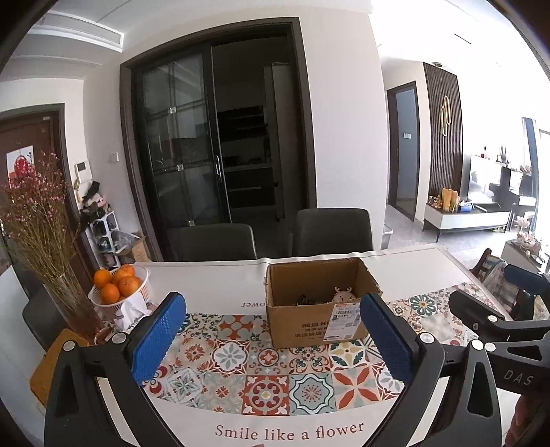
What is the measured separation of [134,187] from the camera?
61.35 inches

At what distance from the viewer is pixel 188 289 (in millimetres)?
689

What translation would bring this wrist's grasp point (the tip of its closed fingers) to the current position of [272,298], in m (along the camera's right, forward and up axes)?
(0.000, 0.391, -0.129)

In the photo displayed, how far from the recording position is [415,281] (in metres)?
0.59

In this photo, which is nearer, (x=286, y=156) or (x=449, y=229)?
(x=286, y=156)

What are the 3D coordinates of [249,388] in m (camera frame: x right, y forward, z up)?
(-0.048, 0.358, -0.325)

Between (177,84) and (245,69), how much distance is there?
5.723ft

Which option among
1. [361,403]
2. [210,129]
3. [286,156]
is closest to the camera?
[361,403]

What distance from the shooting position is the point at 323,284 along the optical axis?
53.8 centimetres

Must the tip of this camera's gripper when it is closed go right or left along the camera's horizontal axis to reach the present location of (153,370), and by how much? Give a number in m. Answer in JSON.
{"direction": "left", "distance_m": 0.052}

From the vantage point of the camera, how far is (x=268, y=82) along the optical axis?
4.642ft

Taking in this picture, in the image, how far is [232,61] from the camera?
2.22 m

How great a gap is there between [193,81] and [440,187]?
3124 mm

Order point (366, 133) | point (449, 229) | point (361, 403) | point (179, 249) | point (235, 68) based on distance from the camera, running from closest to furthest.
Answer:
point (361, 403), point (179, 249), point (366, 133), point (449, 229), point (235, 68)

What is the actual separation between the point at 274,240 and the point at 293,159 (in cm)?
112.3

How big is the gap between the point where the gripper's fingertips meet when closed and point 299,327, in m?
0.33

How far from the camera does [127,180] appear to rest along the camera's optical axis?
153.5 cm

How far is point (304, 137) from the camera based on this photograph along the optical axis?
4.631 feet

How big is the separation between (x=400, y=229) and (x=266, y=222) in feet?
6.39

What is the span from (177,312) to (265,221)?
3.00 m

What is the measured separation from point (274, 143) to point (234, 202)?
80.01 inches

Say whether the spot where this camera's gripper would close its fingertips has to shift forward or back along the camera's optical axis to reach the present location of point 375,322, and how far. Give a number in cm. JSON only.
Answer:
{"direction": "back", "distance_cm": 3.9}

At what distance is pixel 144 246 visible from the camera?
175.8 centimetres

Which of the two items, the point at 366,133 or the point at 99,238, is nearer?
the point at 366,133

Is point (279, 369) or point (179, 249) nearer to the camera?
point (279, 369)

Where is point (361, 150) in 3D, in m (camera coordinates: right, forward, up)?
(0.668, 1.399, 0.626)

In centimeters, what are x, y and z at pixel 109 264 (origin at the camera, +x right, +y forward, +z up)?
(-161.3, 162.3, -30.4)
